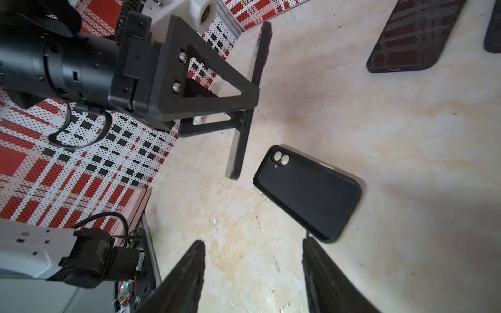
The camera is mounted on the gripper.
Guess how far the matte black phone case at (317, 194) is from the lens. I need it in millimetres. Reply in plain English.
Answer:
Roughly 219 mm from the viewpoint.
Looking at the picture, what's the actual width of the matte black phone case at (317, 194) (millimetres)? Reply in plain English.
Answer:
roughly 74 mm
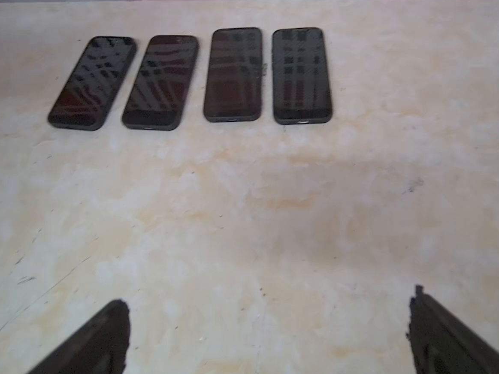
Guess how far the whole phone at (234, 74) is from the lens. I need it in millimetres. Reply in plain English.
Answer:
Roughly 384 mm from the viewpoint.
Looking at the picture, what's the actual width of the whole phone at (234, 74) (millimetres)? Reply in plain English.
Answer:
roughly 72 mm
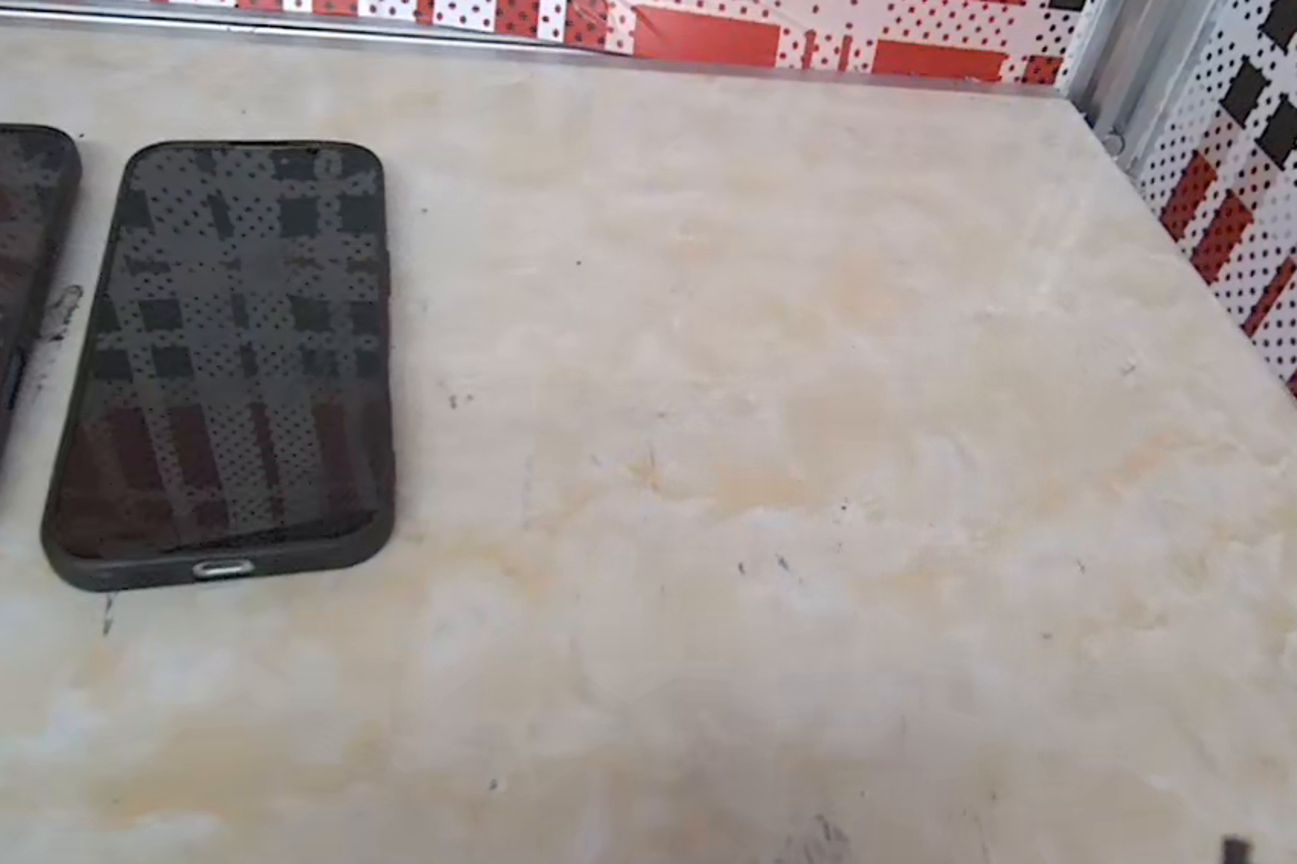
Guess how far the whole phone at (230, 465) is from the lens. I need it in millimetres. Reply in plain English.
Answer:
Roughly 240 mm from the viewpoint.
